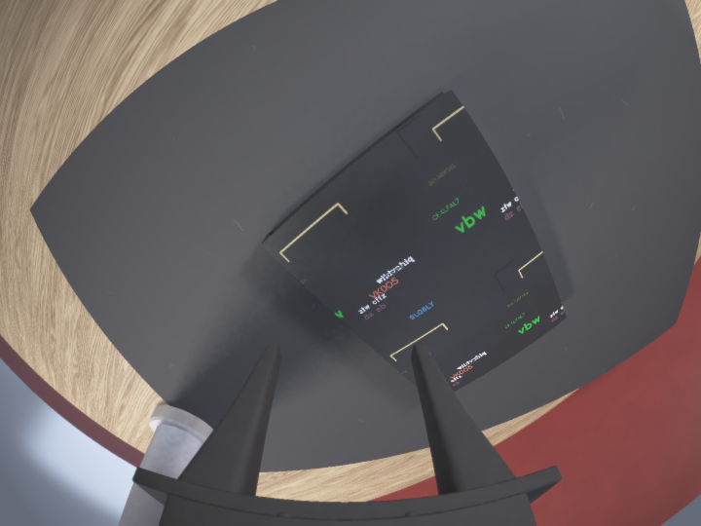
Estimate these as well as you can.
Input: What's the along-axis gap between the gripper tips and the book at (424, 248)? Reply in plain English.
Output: In the pointing direction, the distance still to close between the jaws and the book at (424, 248) is 2.2 inches.
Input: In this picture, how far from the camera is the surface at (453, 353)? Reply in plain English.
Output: The camera is separated from the surface at (453, 353) by 8.3 inches.
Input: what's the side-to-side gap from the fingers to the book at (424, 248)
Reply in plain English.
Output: To be in line with the book at (424, 248), the fingertips should slide 1.8 inches right.
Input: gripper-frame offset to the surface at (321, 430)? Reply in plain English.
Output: To touch the surface at (321, 430), the robot must shift its gripper 1.1 inches left, 7.5 inches down and 2.9 inches forward.
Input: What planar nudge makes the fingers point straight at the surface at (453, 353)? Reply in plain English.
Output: The in-plane displacement between the gripper axis and the surface at (453, 353) amounts to 3.2 inches right and 2.3 inches down.
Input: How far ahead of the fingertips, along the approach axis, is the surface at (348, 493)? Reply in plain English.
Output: The surface at (348, 493) lies ahead of the gripper tips, along the gripper axis, by 2.9 inches.
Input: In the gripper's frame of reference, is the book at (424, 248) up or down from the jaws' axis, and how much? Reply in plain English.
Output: In the wrist view, the vertical jog that puts the tool tip in line with the book at (424, 248) is 1.1 inches up.
